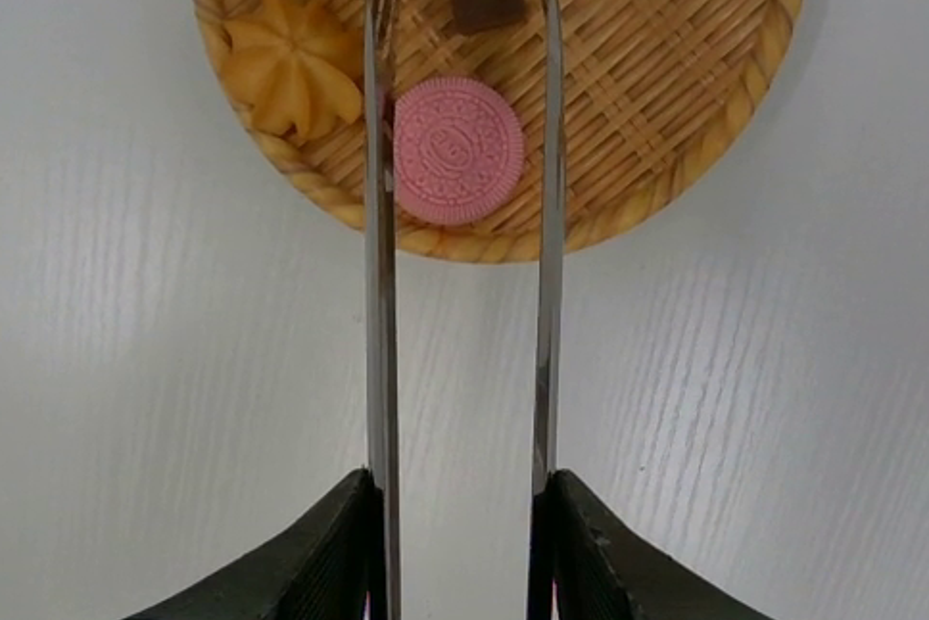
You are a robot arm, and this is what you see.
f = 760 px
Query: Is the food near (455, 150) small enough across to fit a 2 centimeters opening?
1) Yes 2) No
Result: 2)
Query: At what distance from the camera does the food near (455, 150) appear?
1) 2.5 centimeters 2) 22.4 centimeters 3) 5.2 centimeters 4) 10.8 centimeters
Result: 2)
